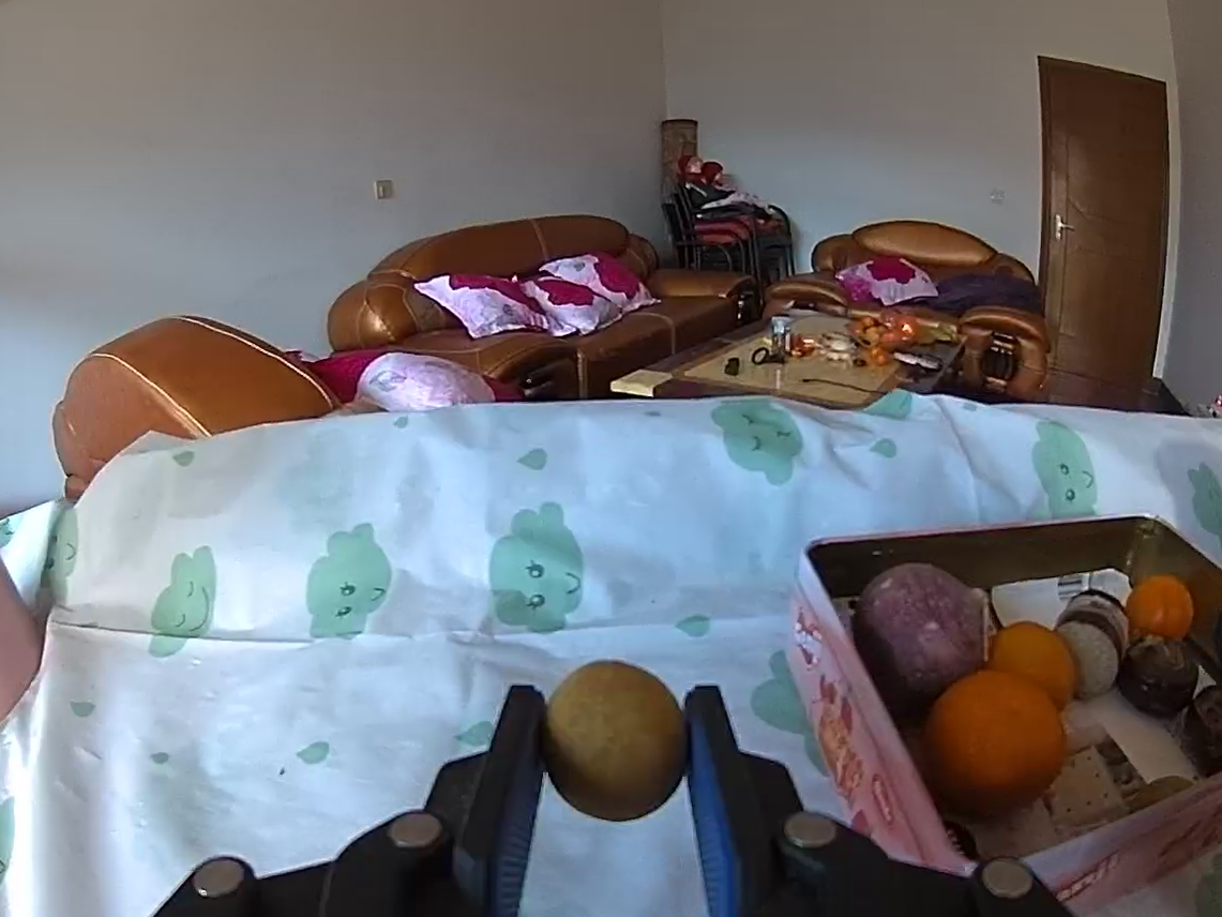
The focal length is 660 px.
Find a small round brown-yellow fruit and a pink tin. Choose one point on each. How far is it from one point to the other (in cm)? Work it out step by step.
Small round brown-yellow fruit: at (616, 738), depth ≈ 10.4 cm
Pink tin: at (857, 752), depth ≈ 17.5 cm
Difference across the image ≈ 7.7 cm
Depth difference = 17.5 - 10.4 = 7.1 cm
Total distance = √(difference across the image² + depth difference²) = √(7.7² + 7.1²) = 10.5 cm
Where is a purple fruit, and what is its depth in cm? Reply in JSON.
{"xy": [920, 639], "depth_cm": 19.3}
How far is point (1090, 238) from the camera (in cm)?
295.8
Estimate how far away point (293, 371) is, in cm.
110.3
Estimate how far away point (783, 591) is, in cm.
28.9
